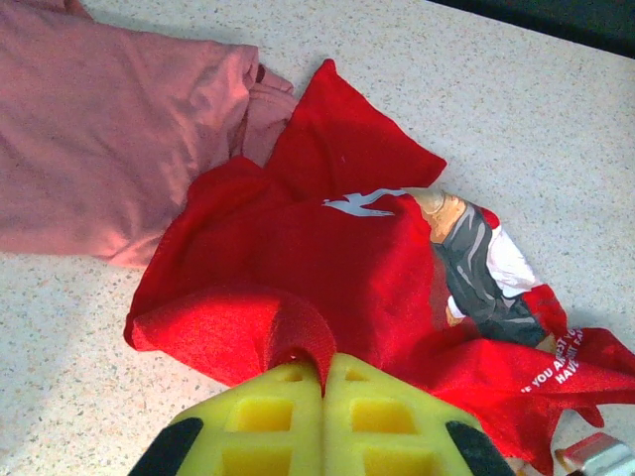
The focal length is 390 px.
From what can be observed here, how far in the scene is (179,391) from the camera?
33.1 centimetres

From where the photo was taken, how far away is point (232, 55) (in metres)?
0.336

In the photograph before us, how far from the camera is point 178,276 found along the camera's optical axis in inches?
10.95

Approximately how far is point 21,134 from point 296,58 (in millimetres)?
258

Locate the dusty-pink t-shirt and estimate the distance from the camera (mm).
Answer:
[109, 129], 317 mm

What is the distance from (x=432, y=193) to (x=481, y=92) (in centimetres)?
23.3

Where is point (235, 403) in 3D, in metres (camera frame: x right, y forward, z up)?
(-0.015, 0.068, -0.030)

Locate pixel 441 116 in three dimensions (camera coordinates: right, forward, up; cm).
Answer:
(14.0, 43.6, 13.7)

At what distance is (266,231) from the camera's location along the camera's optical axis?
0.286 meters

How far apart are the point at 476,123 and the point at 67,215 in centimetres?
42.2

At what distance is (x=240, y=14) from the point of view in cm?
39.4

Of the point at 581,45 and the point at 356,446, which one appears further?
the point at 581,45

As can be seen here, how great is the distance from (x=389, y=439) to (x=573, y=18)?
606 mm

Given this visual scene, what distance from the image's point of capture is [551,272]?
441 millimetres

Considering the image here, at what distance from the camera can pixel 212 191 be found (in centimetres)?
30.6

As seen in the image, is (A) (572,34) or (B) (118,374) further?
(A) (572,34)

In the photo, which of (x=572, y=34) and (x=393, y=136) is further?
(x=572, y=34)

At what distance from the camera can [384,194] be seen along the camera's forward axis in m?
0.286
